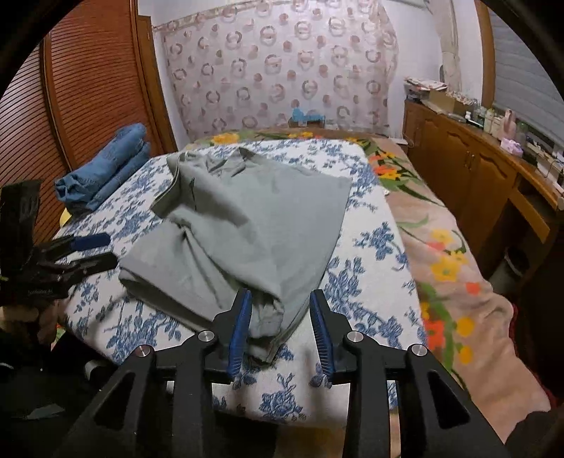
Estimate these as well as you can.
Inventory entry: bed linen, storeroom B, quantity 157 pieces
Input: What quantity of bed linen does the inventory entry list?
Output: 157 pieces
Input: Which of the spot at pixel (116,213) or the blue-flowered bed cover @ (373,267) is the shorter distance from the camera?
Output: the blue-flowered bed cover @ (373,267)
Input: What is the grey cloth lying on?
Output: It is lying on the bed, on top of the blue-and-white floral cover.
Input: From where this photo was taken, how far away is the flowered blanket @ (451,275)? I need it in centimeters.
Output: 44.0cm
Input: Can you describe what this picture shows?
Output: A robot gripper's camera looks across a bedroom with a patterned bed, some cloth spread on it, and wooden furniture along the right side.
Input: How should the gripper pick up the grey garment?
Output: Pinch a fold and lift slowly.
